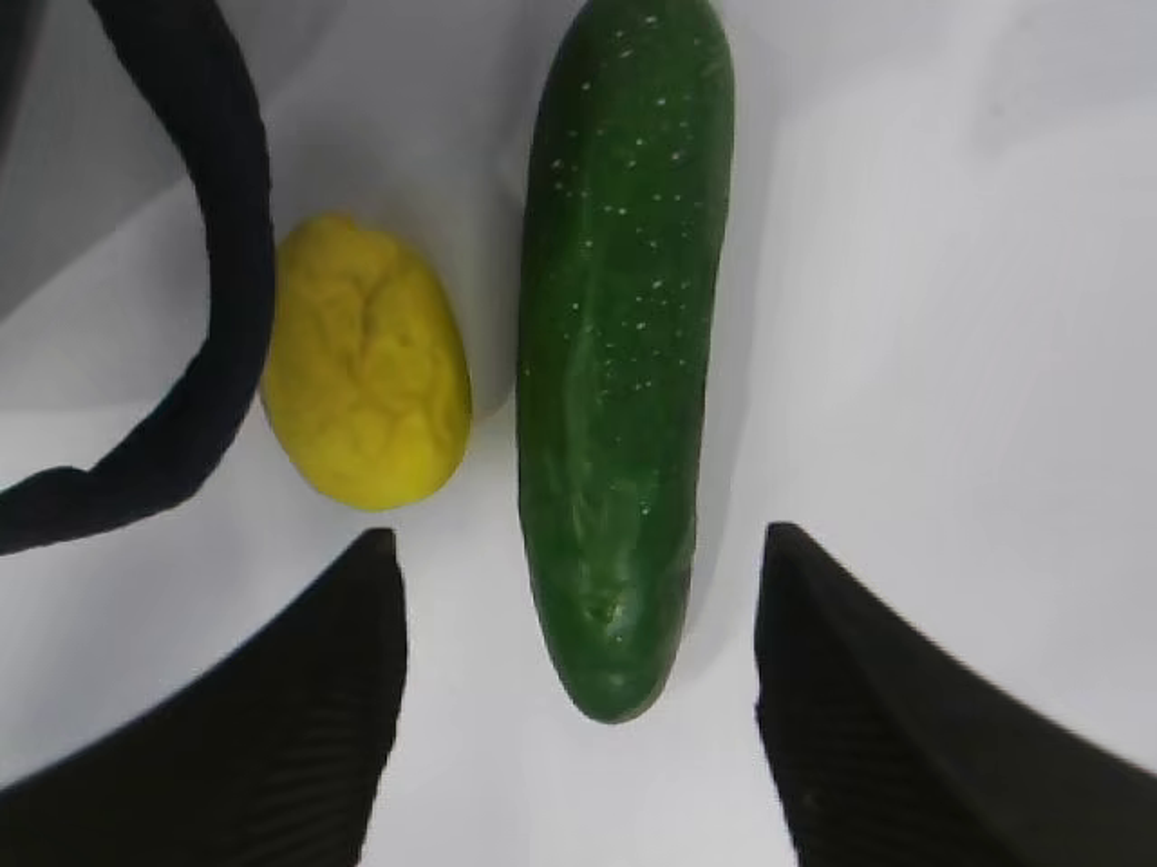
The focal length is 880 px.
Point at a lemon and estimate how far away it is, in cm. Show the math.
Location: (364, 380)
Endpoints: (353, 507), (386, 234)
Apparent span = √((386 − 353)² + (507 − 234)²) = 275 px
Actual span ≈ 7.4 cm
Distance from the camera = focal length × actual span / apparent span = 880 × 7.4 / 275 = 23.7 cm
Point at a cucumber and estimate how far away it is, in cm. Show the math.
Location: (628, 181)
Endpoints: (520, 350), (707, 366)
Apparent span = √((707 − 520)² + (366 − 350)²) = 188 px
Actual span ≈ 4.8 cm
Distance from the camera = focal length × actual span / apparent span = 880 × 4.8 / 188 = 22.5 cm
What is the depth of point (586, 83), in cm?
20.8
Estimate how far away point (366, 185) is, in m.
0.26
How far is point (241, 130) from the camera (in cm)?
24.9
